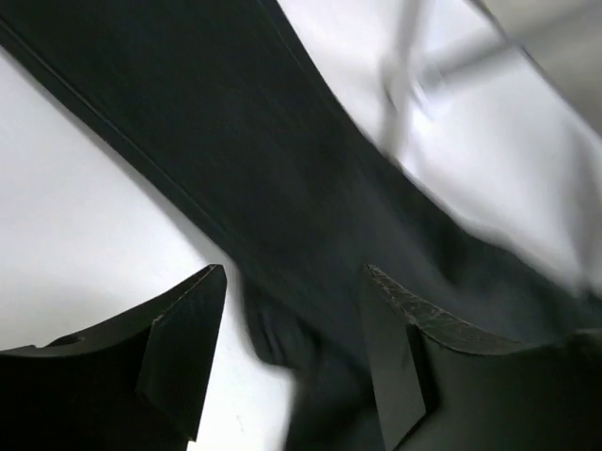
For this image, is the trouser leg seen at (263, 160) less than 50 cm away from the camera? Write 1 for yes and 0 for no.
1
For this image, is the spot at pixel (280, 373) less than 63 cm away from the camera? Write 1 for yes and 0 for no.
1
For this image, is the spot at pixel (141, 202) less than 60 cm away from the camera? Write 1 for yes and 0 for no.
1
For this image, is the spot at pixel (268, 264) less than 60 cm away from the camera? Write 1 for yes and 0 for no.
1
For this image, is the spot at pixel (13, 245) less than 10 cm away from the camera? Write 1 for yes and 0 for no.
0
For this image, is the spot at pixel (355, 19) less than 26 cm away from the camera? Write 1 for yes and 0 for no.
0
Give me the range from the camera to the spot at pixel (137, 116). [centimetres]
23.0
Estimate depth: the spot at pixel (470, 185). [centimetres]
40.5
